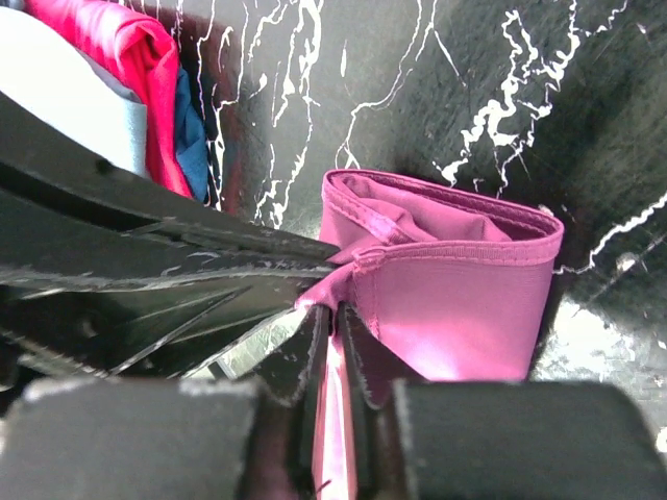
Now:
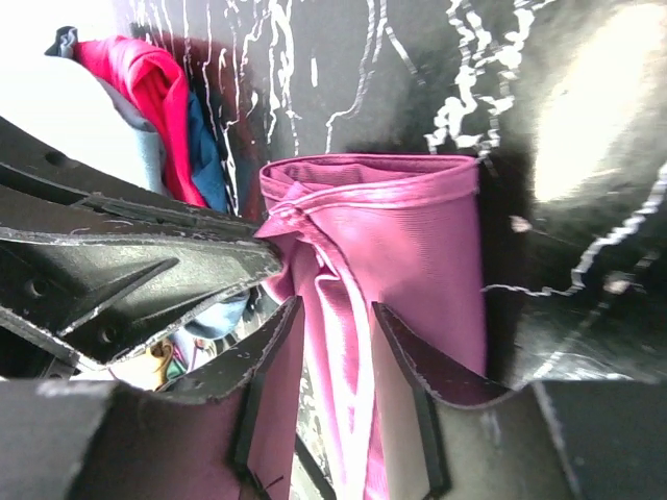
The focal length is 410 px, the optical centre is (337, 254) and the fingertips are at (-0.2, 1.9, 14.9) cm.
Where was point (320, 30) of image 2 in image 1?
[357, 24]
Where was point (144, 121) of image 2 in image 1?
[129, 91]
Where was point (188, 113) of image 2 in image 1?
[176, 87]
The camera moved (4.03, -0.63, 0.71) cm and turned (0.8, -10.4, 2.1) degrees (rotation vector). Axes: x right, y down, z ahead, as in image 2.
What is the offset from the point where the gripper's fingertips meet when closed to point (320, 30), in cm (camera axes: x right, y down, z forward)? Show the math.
Match in image 1: (357, 24)
Lens distortion: small
Without the rotation = (357, 24) rotated by (-0.8, 10.4, -2.1) degrees = (424, 24)
Disparity in x = 424 - 320 = 104 px
Pixels from centre = 424 - 337 = 87 px
Depth = (focal length * move right - pixels from centre * move ahead) / disparity = (410 * 4.03 - 87 * 0.71) / 104 = (1652.3 - 61.77) / 104 = 1590.53 / 104 = 15.3 cm
Right of the camera = (x - centre x) * depth / focal length = (320 - 337) * 15.3 / 410 = -0.6 cm
Down from the camera = (y - centre y) * depth / focal length = (30 - 254) * 15.3 / 410 = -8.4 cm
From the fingertips = (right, down, depth) - fingertips = (-0.6, -8.4, 15.3) - (-0.2, 1.9, 14.9) = (-0.4, -10.3, 0.4) cm
Would closing now pinch that exact spot? no
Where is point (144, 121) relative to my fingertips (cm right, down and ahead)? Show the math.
Match in image 1: (129, 91)
Lens distortion: small
Without the rotation = (129, 91) rotated by (-0.8, 10.4, -2.1) degrees = (211, 115)
Disparity in x = 211 - 144 = 67 px
Pixels from centre = 211 - 337 = -126 px
Depth = (focal length * move right - pixels from centre * move ahead) / disparity = (410 * 4.03 - (-126) * 0.71) / 67 = (1652.3 - (-89.46)) / 67 = 1741.76 / 67 = 26.0 cm
Right of the camera: about -12.4 cm
Down from the camera: about -8.5 cm
From the fingertips = (right, down, depth) - fingertips = (-12.4, -8.5, 26.0) - (-0.2, 1.9, 14.9) = (-12.2, -10.4, 11.1) cm
Would closing now pinch that exact spot? no
